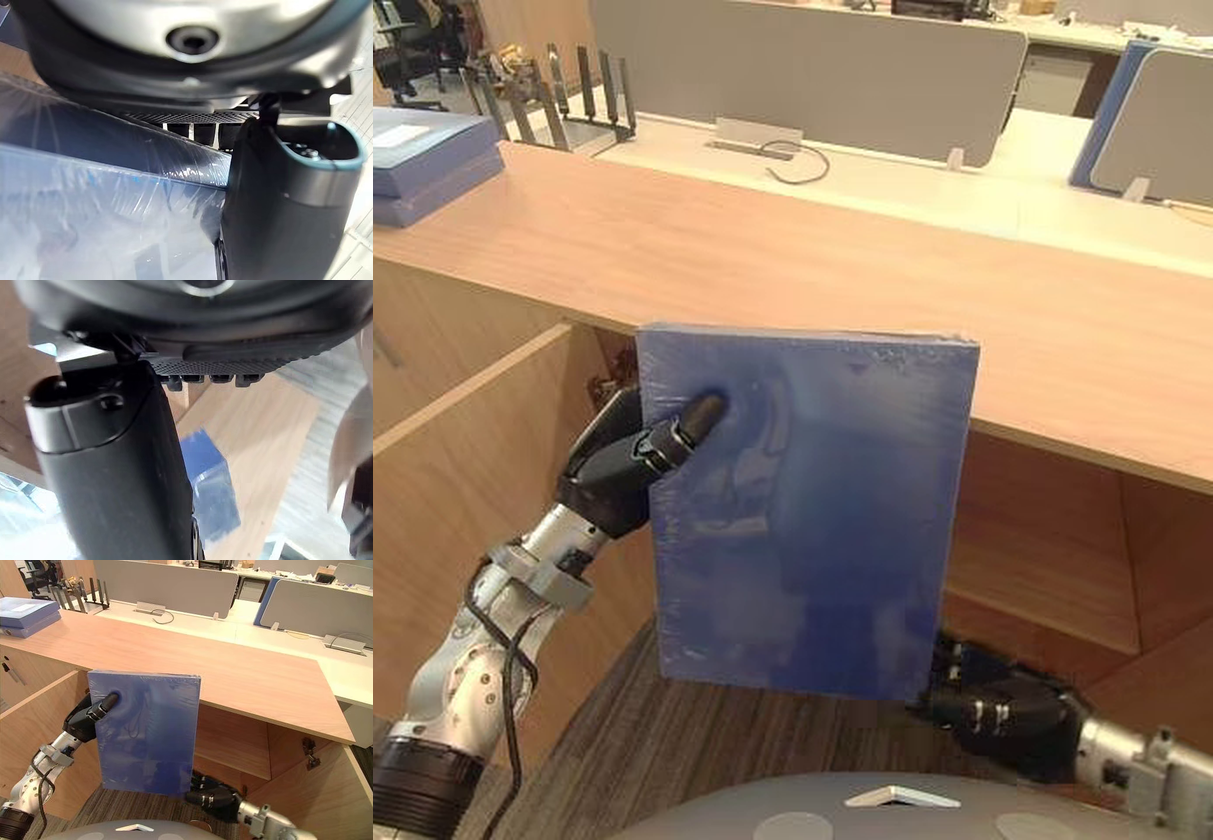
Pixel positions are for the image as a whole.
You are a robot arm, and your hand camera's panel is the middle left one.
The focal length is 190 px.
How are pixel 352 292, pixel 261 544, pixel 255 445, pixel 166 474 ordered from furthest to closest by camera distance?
pixel 255 445 → pixel 261 544 → pixel 166 474 → pixel 352 292

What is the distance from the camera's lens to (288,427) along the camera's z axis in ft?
2.42

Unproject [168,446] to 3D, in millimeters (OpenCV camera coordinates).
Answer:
(-6, 9, 67)

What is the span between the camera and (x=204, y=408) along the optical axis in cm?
73.8

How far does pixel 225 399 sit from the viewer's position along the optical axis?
0.77m

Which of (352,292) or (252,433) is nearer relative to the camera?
(352,292)

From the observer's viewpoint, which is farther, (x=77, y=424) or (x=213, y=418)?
(x=213, y=418)

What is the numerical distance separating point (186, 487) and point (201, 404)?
67.1 centimetres

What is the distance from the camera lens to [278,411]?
2.514ft

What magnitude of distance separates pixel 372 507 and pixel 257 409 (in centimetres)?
68.9

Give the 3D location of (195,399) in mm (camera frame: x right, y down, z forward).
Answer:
(37, -81, 751)

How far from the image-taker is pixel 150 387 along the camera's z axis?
0.06 m

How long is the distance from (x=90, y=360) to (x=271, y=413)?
0.79 m

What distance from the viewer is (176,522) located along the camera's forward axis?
6.7 cm

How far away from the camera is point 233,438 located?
696 millimetres

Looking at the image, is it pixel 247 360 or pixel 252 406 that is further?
pixel 252 406

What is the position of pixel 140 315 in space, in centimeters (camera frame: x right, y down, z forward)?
(-1.1, -2.4, 4.5)

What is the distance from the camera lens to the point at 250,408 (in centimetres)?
75.8

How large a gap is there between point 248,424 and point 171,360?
2.292ft

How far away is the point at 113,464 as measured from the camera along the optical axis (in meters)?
0.05

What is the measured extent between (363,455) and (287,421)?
0.66 metres

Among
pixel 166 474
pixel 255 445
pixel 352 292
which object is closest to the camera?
pixel 352 292

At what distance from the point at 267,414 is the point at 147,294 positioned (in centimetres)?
78.5
